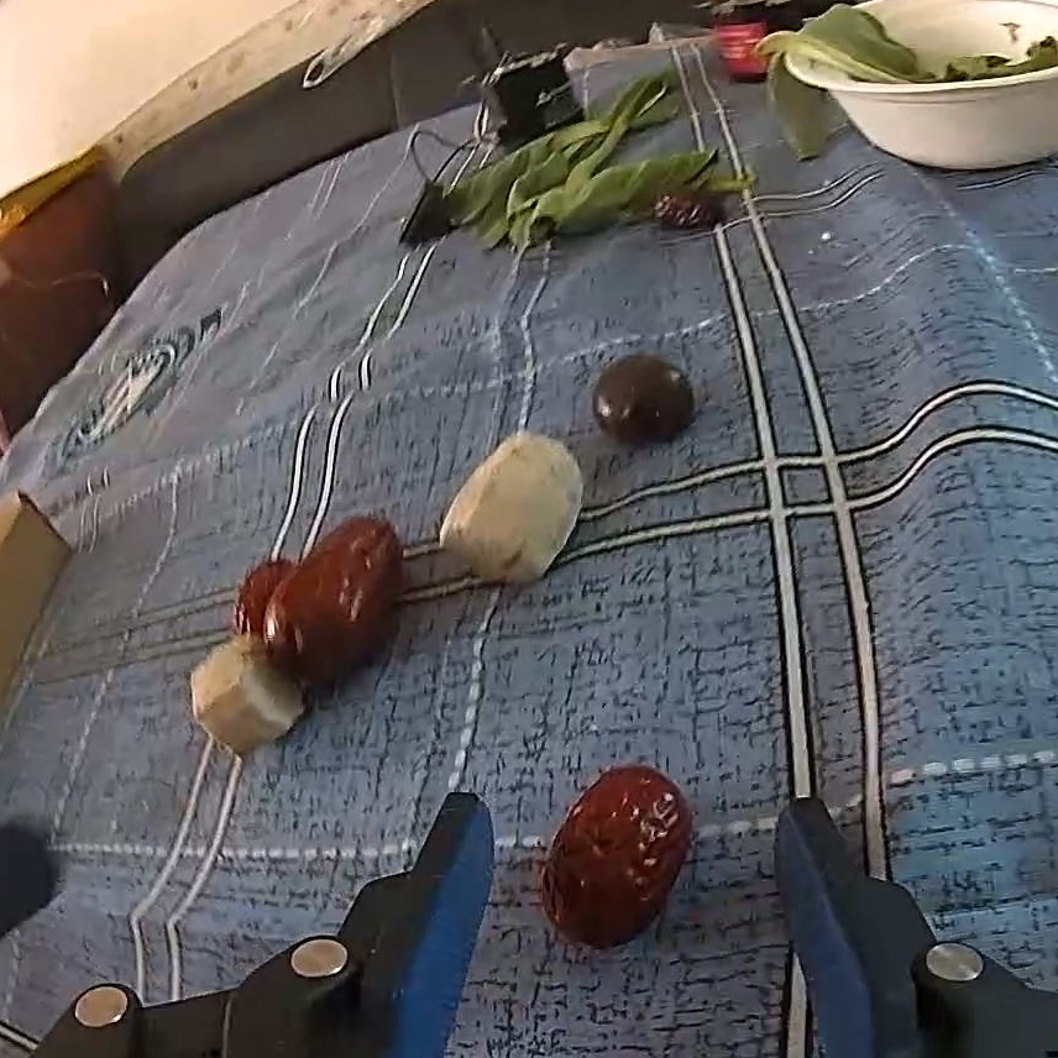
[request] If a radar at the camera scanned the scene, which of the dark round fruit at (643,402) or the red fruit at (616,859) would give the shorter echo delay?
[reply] the red fruit
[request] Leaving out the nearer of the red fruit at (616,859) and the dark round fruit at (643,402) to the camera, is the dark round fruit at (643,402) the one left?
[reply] yes
